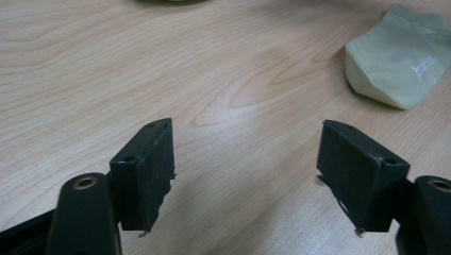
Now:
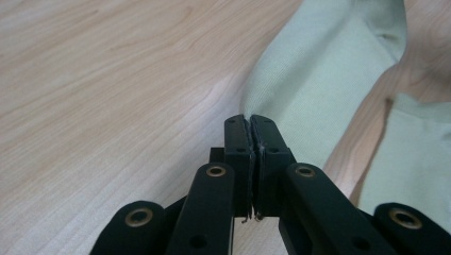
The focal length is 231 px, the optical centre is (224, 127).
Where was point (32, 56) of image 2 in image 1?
out of view
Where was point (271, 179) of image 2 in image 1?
on the gripper
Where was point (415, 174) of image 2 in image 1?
[397, 43]
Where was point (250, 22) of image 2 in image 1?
out of view
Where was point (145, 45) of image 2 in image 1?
out of view
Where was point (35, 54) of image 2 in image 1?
out of view
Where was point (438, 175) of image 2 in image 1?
[416, 48]
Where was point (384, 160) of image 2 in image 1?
[375, 33]
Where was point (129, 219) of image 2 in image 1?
on the gripper
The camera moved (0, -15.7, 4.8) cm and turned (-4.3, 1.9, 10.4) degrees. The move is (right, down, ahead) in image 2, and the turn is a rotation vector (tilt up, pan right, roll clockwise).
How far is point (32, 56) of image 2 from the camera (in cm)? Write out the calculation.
Match in image 1: out of view, so can't triangulate
Depth ≈ 19.9 cm
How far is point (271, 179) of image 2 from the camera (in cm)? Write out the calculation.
Match in image 1: it moves with the camera, so can't triangulate
Depth ≈ 8.2 cm
